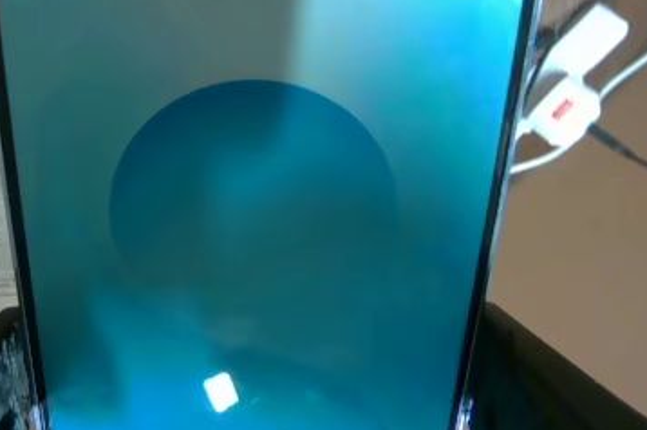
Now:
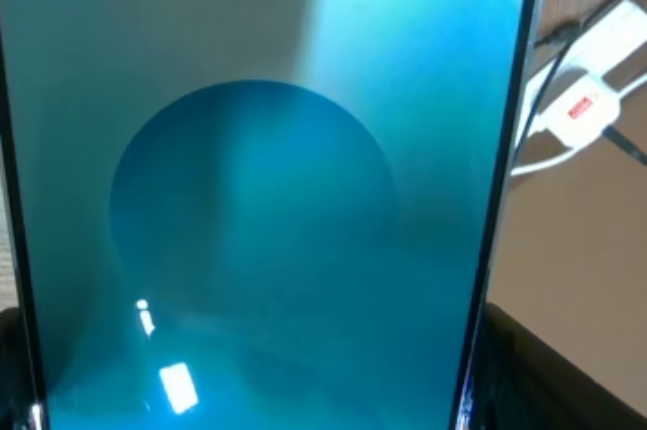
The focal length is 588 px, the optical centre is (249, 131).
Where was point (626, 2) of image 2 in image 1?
[597, 8]
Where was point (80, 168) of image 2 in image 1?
moved
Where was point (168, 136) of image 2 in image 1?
moved
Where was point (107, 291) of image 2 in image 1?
moved
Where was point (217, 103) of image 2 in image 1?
moved
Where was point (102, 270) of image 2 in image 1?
moved
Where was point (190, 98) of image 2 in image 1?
moved
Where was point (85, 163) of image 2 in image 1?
moved
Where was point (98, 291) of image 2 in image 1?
moved
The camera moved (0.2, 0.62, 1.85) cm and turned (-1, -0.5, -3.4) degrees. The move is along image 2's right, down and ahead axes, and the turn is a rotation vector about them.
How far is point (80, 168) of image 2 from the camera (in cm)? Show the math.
In image 1: it moved, so can't triangulate
Depth by eye: about 7.8 cm
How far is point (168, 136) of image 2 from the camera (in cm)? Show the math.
In image 1: it moved, so can't triangulate
Depth by eye: about 7.6 cm
